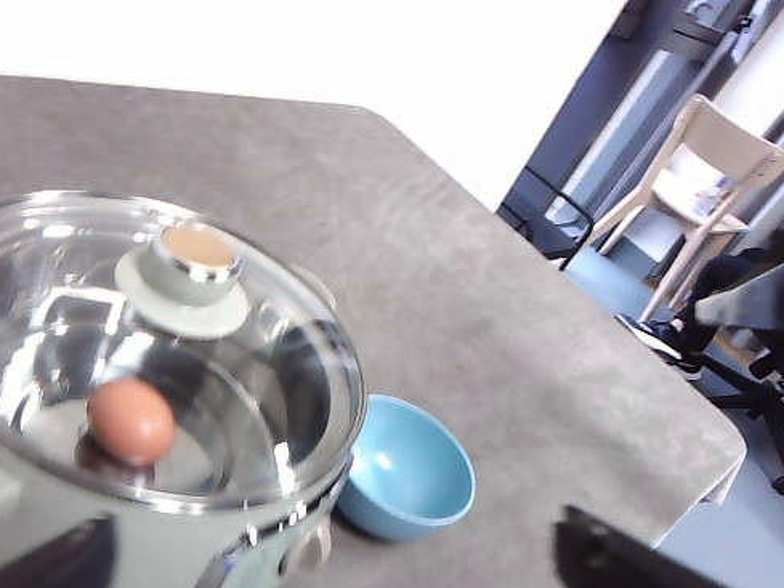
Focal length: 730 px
Estimate the camera's range to the egg located at (x=129, y=412). Answer: roughly 16.1 in
Camera-to-lid located at (x=58, y=295) range? Answer: roughly 17.2 in
Do you know how wide the egg located at (x=129, y=412) is? Answer: roughly 2.0 in
